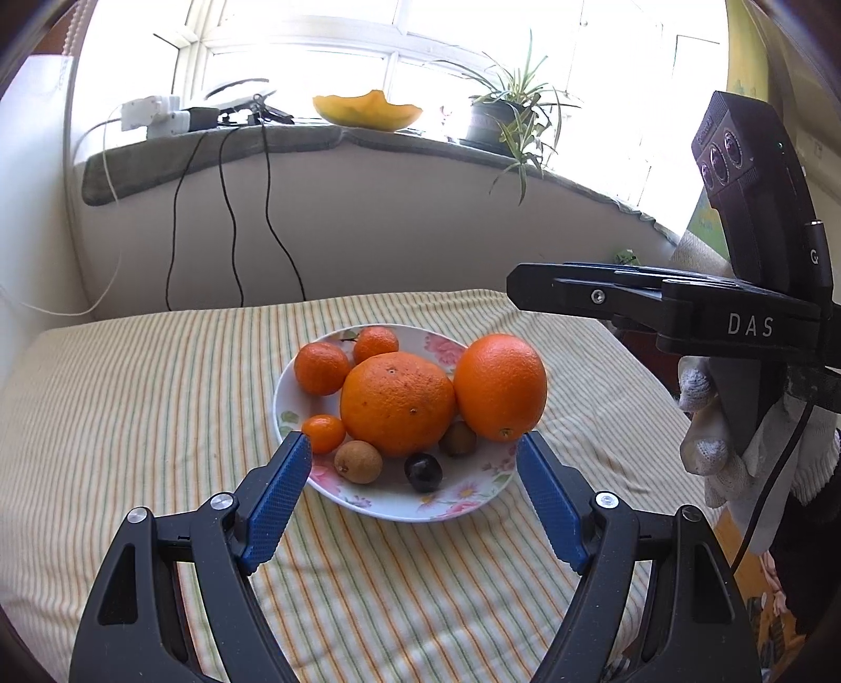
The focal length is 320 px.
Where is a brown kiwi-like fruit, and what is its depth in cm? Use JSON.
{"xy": [357, 461], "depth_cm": 16.7}
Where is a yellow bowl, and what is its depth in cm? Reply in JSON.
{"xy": [369, 110], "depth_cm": 36.2}
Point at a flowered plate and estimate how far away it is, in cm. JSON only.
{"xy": [474, 477], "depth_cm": 19.1}
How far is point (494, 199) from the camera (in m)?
0.522
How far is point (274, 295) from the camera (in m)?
0.486
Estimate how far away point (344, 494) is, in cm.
15.8
